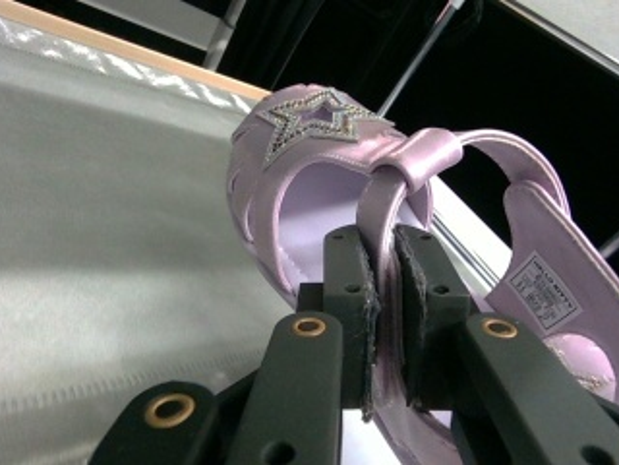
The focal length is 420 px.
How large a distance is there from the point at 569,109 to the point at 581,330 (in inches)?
34.75

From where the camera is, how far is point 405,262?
0.087 metres

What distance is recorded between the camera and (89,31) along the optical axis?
12.21 inches

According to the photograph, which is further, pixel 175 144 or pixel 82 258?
pixel 175 144

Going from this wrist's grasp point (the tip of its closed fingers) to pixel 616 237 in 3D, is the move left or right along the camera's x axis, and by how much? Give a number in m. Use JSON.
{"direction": "right", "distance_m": 0.211}

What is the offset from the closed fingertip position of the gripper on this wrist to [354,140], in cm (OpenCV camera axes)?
(-0.3, -3.7, 2.2)

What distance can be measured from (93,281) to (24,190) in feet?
0.170

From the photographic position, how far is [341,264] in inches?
3.50

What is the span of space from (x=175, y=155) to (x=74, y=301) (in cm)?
12.3

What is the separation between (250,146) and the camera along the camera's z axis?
161 mm

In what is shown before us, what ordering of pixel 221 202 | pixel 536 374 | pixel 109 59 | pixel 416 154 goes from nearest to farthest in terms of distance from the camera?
1. pixel 536 374
2. pixel 416 154
3. pixel 221 202
4. pixel 109 59

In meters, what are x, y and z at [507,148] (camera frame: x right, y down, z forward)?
(0.058, -0.025, 0.119)

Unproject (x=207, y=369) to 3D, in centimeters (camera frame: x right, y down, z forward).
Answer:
(-3.7, 5.0, 15.6)

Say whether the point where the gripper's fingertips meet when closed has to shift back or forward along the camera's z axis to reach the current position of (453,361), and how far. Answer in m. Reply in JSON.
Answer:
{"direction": "back", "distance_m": 0.037}

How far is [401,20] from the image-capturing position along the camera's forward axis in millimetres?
1350

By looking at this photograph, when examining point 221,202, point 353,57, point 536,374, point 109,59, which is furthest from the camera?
point 353,57

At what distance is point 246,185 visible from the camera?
149 mm

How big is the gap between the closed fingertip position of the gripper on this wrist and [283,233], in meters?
0.055

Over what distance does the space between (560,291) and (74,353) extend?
0.147m

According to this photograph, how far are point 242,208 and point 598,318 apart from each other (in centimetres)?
11.3

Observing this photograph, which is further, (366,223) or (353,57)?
(353,57)

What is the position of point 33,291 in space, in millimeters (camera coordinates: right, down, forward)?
(-91, 20, 146)

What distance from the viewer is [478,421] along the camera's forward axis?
0.220 feet

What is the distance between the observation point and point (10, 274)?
0.481 feet

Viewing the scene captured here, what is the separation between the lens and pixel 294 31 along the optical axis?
155.6cm

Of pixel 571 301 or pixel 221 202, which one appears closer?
pixel 571 301

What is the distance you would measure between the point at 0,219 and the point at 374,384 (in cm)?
14.9
